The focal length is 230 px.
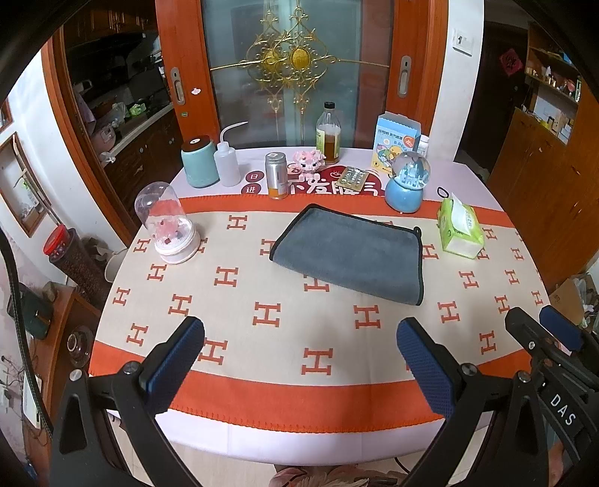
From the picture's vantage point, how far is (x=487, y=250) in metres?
0.458

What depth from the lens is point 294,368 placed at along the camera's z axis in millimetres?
327

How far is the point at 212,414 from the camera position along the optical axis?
27.4 cm

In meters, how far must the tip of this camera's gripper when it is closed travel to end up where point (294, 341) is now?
0.249

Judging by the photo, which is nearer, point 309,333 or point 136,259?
point 309,333

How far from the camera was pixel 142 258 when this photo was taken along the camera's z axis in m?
0.469

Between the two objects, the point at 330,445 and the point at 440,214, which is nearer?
the point at 330,445

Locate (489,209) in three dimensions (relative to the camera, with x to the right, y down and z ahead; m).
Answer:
(0.635, -0.146, 0.560)

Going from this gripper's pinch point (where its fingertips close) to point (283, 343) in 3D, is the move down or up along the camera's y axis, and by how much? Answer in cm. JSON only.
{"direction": "down", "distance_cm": 11.0}

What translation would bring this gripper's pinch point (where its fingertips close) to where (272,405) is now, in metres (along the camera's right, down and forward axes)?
(-0.038, 0.192, 0.159)

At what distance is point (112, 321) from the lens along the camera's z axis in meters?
0.364

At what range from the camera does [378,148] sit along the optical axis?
2.023ft

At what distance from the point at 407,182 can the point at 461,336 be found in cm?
36.4

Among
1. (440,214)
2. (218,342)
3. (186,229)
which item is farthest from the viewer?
(440,214)

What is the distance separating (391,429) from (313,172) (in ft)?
2.039

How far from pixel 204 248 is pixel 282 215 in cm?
19.4

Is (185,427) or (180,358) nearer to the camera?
(180,358)

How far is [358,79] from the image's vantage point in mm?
602

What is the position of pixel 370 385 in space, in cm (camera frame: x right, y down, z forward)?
(11.2, 20.4, 30.3)

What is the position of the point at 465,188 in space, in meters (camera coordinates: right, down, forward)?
(0.581, -0.226, 0.625)

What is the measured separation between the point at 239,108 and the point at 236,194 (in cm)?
38.3

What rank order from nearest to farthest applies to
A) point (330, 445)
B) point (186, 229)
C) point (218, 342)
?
point (330, 445) → point (218, 342) → point (186, 229)

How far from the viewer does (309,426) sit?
26.8 cm

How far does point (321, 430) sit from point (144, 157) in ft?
6.028

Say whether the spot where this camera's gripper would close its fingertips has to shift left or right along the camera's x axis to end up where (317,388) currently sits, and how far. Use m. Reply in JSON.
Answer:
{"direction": "right", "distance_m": 0.030}

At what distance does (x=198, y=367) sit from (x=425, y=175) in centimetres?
61.1

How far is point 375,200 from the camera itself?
0.570 meters
